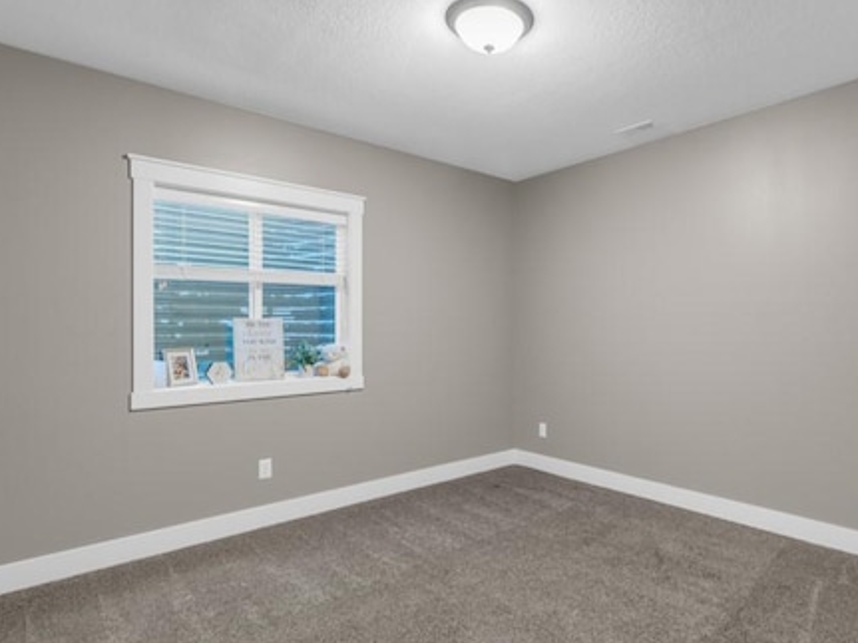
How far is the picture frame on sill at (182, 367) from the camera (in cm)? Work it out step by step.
Opposite edges: (180, 347), (180, 386)
Real size ≈ 21.6 cm
Size in pixels = 386 - 347 = 39 px
Focal length ≈ 570 px
Depth = focal length × real size / size in pixels = 570 × 21.6 / 39 = 315.7 cm
